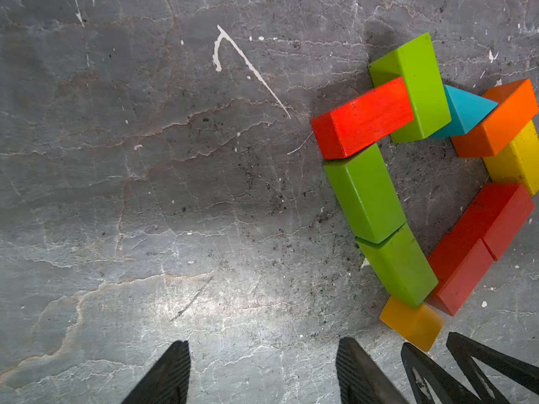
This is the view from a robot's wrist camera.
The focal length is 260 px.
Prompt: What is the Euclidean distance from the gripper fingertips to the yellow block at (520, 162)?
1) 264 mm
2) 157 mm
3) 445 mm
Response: 1)

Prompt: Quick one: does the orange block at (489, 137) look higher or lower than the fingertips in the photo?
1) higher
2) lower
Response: 1)

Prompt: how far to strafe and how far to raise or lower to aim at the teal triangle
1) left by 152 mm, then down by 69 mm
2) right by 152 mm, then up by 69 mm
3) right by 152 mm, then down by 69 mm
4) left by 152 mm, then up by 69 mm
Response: 2)

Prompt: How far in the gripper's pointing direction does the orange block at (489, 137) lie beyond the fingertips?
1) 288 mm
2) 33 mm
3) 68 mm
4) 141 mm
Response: 4)

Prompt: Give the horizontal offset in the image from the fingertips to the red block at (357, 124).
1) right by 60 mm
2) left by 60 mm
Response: 1)

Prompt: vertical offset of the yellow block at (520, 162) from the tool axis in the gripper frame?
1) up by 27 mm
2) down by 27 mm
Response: 1)

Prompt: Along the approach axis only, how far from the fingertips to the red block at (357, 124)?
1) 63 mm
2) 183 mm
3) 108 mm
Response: 3)

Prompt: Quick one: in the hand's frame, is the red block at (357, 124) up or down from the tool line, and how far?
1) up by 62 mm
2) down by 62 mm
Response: 1)

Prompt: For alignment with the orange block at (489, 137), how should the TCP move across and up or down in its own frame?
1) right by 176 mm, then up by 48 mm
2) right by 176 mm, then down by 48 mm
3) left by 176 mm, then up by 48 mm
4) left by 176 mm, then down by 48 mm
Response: 1)

